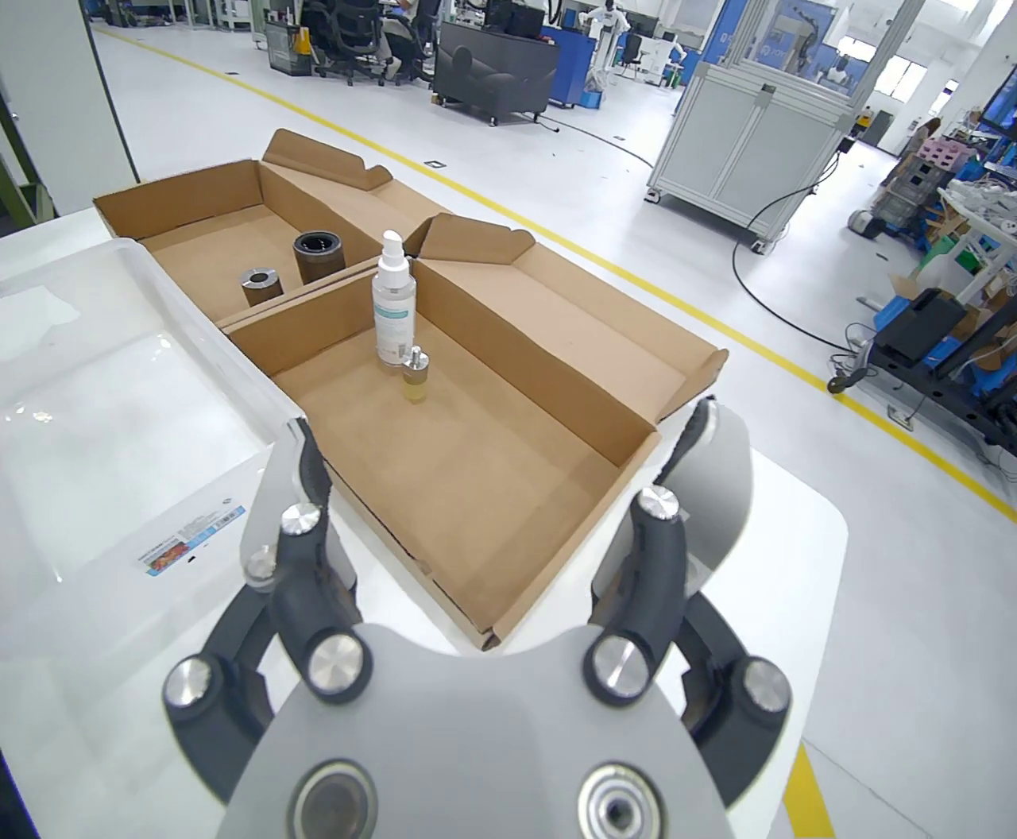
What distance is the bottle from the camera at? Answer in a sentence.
The bottle is at a depth of 35.2 centimeters.
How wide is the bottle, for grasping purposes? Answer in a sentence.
The width of the bottle is 4.0 centimeters.
